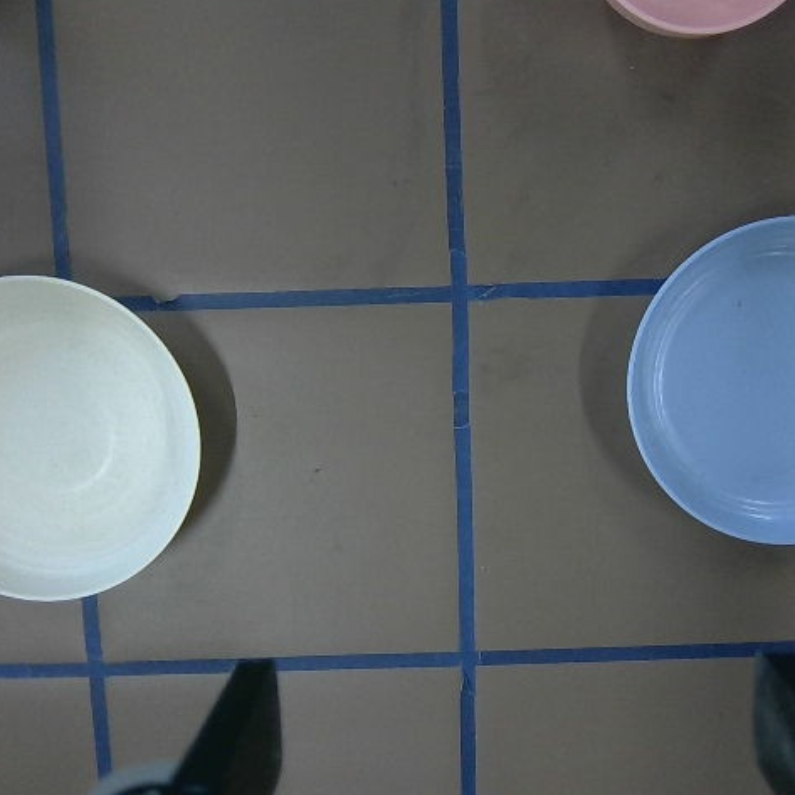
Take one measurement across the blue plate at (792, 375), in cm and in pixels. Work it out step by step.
Real span ≈ 19.9 cm
Edge pixels: (791, 217), (791, 542)
Span in pixels = 542 − 217 = 325 px
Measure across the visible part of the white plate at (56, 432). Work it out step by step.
Real span ≈ 20.0 cm
Edge pixels: (56, 279), (56, 599)
Span in pixels = 599 − 279 = 320 px
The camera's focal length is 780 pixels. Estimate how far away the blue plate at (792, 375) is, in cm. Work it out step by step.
Distance = focal length × real span / span in pixels = 780 × 19.9 / 325 = 47.8 cm
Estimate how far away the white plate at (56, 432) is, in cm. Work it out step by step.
Distance = focal length × real span / span in pixels = 780 × 20.0 / 320 = 48.8 cm
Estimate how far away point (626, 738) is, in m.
0.525
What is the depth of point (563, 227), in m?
0.487
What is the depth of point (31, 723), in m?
0.523
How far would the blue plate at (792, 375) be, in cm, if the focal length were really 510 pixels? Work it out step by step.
Distance = focal length × real span / span in pixels = 510 × 19.9 / 325 = 31.2 cm
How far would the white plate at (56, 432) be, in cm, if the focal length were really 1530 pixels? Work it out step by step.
Distance = focal length × real span / span in pixels = 1530 × 20.0 / 320 = 95.6 cm
